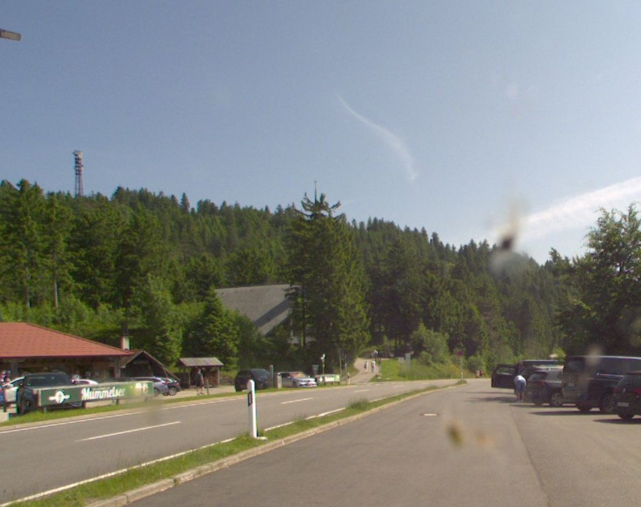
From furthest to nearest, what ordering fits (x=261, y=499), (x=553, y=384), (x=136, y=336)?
(x=136, y=336) → (x=553, y=384) → (x=261, y=499)

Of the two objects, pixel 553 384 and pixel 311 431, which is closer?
pixel 311 431

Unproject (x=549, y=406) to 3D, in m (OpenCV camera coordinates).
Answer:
(8.67, 5.59, 20.92)

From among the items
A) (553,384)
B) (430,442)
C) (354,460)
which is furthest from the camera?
(553,384)

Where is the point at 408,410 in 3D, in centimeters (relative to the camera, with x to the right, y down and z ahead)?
(305, 533, 2009)

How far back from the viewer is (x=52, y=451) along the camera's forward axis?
1244cm

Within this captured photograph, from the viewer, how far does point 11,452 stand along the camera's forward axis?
12.6 metres

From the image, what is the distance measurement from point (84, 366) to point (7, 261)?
39447 millimetres

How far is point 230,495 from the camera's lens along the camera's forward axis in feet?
23.8

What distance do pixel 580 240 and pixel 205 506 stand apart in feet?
92.4

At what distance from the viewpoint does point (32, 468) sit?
401 inches

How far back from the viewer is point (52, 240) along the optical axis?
9204 centimetres

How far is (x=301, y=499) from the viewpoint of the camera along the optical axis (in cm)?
675

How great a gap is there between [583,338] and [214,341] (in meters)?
43.5

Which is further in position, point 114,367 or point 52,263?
point 52,263

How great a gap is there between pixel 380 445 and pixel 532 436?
10.5 feet

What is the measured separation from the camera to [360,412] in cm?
1856

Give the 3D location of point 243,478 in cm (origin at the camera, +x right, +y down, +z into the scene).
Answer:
(-103, 309, 841)

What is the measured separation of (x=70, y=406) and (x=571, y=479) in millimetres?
20940

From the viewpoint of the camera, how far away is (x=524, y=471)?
24.8 ft

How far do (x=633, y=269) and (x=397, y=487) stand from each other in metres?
24.9

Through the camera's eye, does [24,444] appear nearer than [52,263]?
Yes

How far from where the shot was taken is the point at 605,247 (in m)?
27.0
